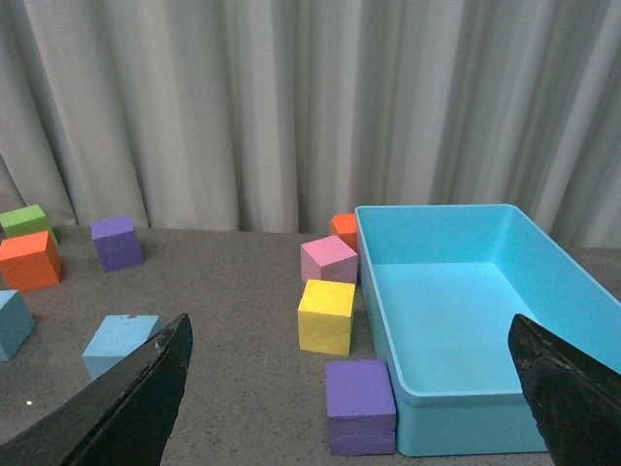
Is the spot at pixel x=122, y=340 farther from the camera than the spot at pixel x=408, y=201? Write 1 for yes and 0 for no.
0

How far is the spot at pixel x=375, y=74 from me, looking through this camera (cm)? A rough figure will do.
60 centimeters from the camera.

distance from camera to the spot at pixel x=375, y=113 (cm)? A rough figure will do.
Around 64 centimeters.

